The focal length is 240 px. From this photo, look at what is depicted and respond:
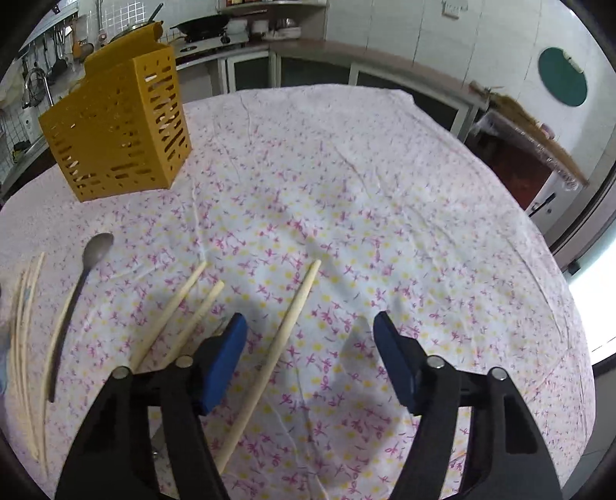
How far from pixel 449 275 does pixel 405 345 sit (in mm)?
97

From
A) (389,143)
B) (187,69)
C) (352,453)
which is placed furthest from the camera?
(187,69)

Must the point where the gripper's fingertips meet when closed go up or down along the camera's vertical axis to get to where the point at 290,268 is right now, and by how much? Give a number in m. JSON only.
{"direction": "up", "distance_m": 0.026}

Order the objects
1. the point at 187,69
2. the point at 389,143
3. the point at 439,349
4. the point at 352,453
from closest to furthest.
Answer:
the point at 352,453 < the point at 439,349 < the point at 389,143 < the point at 187,69

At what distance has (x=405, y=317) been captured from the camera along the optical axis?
13.5 centimetres

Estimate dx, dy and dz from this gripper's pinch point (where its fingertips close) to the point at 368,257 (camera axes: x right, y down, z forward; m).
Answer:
(0.040, -0.033, 0.028)

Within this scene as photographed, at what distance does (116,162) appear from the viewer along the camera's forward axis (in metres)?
0.159

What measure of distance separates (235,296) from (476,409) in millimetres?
137

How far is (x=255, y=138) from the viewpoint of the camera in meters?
0.241

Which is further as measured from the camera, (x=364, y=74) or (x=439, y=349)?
(x=364, y=74)

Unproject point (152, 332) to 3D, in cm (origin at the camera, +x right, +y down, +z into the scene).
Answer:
(-9.9, 5.1, 12.0)

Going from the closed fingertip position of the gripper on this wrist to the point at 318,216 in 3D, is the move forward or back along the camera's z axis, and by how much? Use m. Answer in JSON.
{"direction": "forward", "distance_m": 0.046}

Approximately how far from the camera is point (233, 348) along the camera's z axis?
9.2 centimetres

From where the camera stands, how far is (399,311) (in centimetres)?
13.7

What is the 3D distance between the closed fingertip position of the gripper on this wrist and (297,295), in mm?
17

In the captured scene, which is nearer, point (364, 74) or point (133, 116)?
point (133, 116)

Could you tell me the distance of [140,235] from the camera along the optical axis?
0.161 meters

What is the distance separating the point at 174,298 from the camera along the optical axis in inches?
5.26

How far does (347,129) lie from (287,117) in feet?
0.266

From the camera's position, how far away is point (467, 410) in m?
0.098

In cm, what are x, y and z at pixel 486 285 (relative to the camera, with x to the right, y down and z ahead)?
(14.2, 2.6, 14.9)

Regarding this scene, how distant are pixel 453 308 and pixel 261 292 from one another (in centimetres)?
12.9

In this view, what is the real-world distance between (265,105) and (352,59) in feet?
2.645

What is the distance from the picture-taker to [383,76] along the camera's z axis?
2.417ft

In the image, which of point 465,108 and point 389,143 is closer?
point 389,143

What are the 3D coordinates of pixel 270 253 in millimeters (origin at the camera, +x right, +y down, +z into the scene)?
(-26, 0, 156)

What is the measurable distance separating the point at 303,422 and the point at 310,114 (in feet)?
1.081
